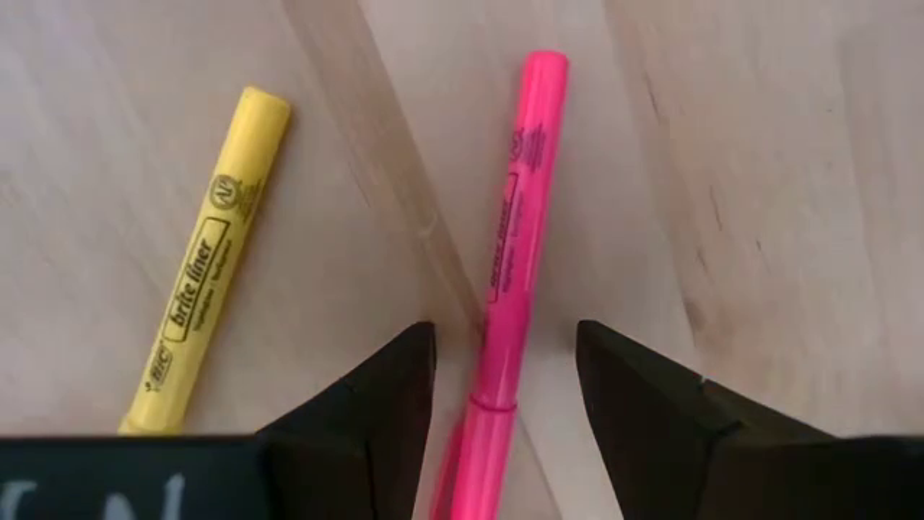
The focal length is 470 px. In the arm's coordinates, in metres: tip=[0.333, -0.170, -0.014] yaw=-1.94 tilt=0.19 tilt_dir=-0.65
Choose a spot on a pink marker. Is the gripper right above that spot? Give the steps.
Pink marker: pixel (508, 275)
Going straight down, the gripper lands at: (509, 346)
Offset right in the image ≈ -0.002 m
Offset up in the image ≈ 0.020 m
Image right, in the arm's axes = (cos(yaw), sin(yaw)) = (cos(-1.94), sin(-1.94)) = (-0.361, -0.933)
Image up, in the arm's axes = (-sin(yaw), cos(yaw)) = (0.933, -0.361)
Move = offset right * image right + offset up * image up = -0.002 * (-0.361, -0.933) + 0.020 * (0.933, -0.361) = (0.019, -0.005) m
New position = tip + move = (0.333, -0.170) + (0.019, -0.005) = (0.352, -0.175) m
Distance to move = sqrt(0.019^2 + (-0.005)^2) = 0.01965 m
Lined up (within 0.02 m)? 0.01965 < 0.02, so yes
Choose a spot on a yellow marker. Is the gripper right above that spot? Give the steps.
Yellow marker: pixel (202, 275)
Going straight down, the gripper lands at: (509, 346)
Offset right in the image ≈ -0.062 m
Offset up in the image ≈ 0.020 m
Image right, in the arm's axes = (cos(yaw), sin(yaw)) = (cos(-1.94), sin(-1.94)) = (-0.361, -0.933)
Image up, in the arm's axes = (-sin(yaw), cos(yaw)) = (0.933, -0.361)
Move = offset right * image right + offset up * image up = -0.062 * (-0.361, -0.933) + 0.020 * (0.933, -0.361) = (0.041, 0.051) m
New position = tip + move = (0.333, -0.170) + (0.041, 0.051) = (0.374, -0.119) m
Distance to move = sqrt(0.041^2 + 0.051^2) = 0.065 m
Lined up (within 0.02 m)? 0.065 >= 0.02, so no
